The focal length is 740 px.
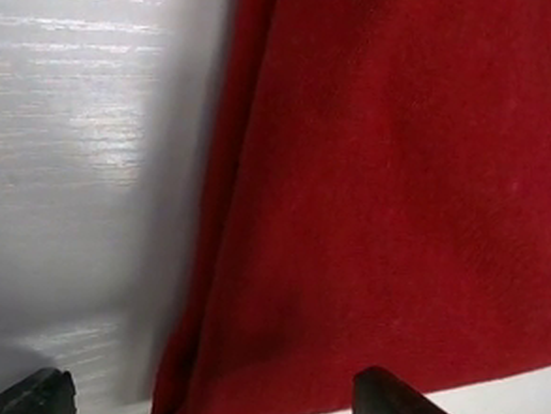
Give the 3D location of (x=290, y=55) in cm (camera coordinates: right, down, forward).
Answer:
(0.2, -2.7, 13.5)

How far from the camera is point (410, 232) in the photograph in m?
0.17

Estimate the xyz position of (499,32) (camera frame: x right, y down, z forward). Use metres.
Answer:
(0.044, -0.034, 0.154)

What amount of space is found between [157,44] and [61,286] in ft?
0.15

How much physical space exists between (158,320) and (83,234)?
0.03m

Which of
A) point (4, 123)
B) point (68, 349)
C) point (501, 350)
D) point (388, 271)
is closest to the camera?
point (4, 123)

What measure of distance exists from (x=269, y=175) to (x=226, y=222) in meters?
0.01

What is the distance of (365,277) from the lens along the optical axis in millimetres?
163

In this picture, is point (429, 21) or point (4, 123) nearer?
point (4, 123)

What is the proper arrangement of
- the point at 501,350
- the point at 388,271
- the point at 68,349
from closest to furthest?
the point at 68,349 < the point at 388,271 < the point at 501,350

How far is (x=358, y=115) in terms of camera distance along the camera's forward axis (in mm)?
143

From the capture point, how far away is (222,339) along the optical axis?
5.89 inches

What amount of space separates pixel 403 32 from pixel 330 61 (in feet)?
0.05

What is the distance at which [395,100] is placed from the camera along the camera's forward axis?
5.78 inches

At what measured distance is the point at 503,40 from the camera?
0.15 meters

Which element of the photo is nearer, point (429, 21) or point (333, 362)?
point (429, 21)

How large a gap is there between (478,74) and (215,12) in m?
0.06

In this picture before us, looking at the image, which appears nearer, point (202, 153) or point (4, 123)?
point (4, 123)

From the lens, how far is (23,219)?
0.12 metres

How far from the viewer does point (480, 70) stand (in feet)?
0.51

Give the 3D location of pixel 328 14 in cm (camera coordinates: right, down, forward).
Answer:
(0.9, -3.3, 13.4)

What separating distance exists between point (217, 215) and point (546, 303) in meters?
0.10

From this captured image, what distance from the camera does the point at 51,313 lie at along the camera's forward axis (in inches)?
5.34
